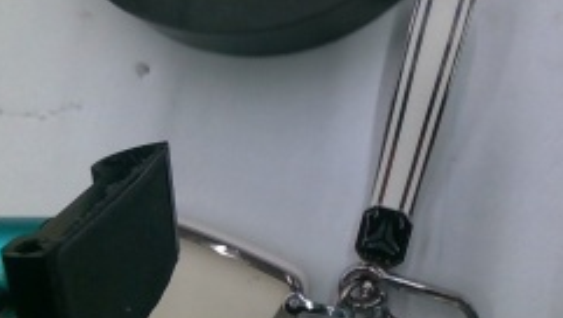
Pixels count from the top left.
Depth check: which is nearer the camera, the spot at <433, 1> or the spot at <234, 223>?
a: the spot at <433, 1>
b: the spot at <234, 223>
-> a
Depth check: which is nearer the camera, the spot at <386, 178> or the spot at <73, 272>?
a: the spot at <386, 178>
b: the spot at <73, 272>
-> b
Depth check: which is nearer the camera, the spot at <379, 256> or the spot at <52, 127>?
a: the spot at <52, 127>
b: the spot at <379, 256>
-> b
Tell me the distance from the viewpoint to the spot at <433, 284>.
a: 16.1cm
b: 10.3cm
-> a
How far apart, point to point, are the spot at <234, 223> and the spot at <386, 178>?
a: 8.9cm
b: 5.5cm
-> b
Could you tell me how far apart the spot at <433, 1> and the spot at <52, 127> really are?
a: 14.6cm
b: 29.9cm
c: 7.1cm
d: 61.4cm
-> a
